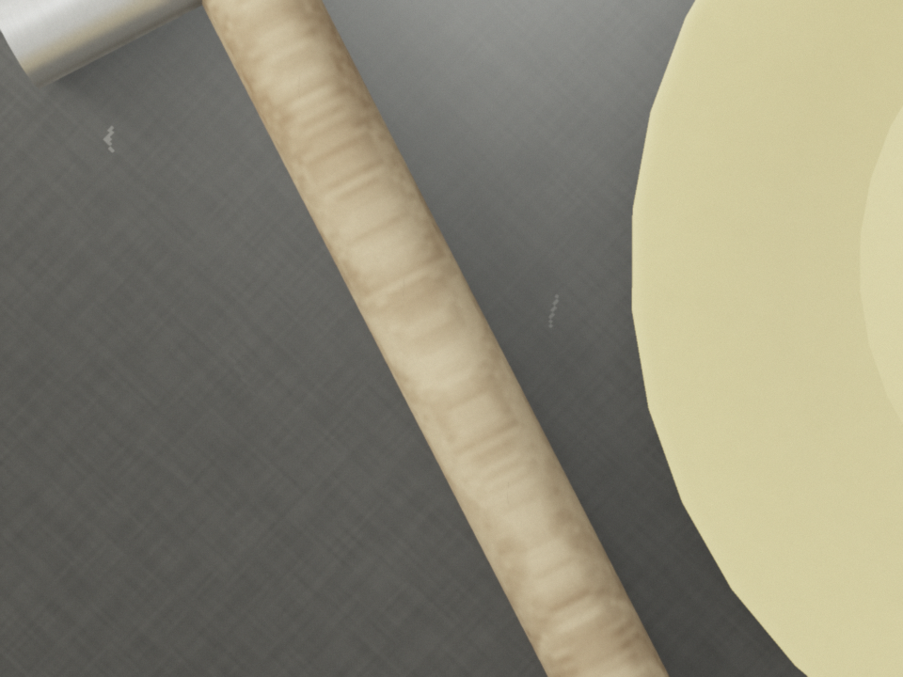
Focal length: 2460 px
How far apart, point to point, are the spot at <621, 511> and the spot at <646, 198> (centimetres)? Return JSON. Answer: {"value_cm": 8}
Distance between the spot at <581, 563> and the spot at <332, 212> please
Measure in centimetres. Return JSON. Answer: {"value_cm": 10}
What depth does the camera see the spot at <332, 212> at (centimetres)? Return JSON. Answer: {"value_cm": 56}
